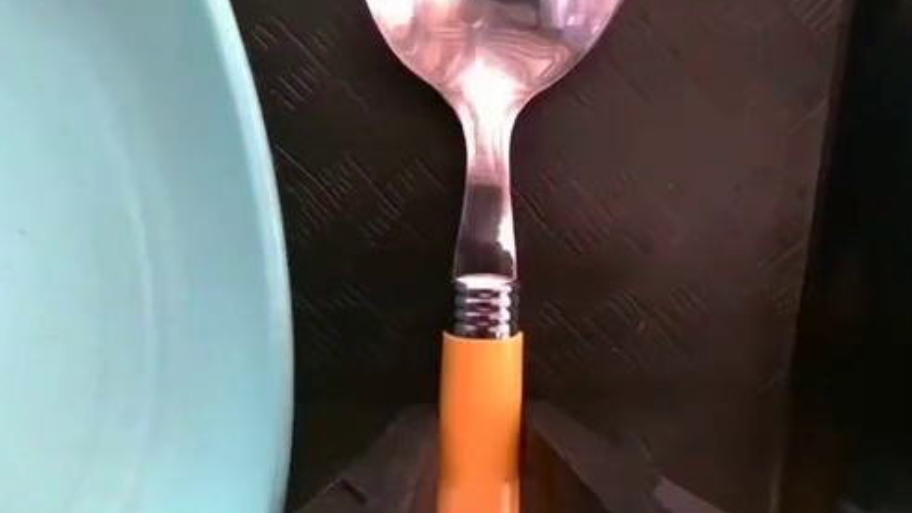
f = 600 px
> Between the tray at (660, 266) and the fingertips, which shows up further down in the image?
the fingertips
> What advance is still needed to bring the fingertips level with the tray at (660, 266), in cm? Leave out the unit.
0.8
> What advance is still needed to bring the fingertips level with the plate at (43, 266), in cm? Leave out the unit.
0.7
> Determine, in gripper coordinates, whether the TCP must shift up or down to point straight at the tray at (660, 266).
up
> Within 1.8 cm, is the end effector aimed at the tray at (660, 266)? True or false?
false
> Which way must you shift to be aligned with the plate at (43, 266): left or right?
left
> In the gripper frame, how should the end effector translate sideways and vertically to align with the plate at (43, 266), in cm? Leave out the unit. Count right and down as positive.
[-7.8, -2.8]
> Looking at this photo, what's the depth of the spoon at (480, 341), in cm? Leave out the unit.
9.7
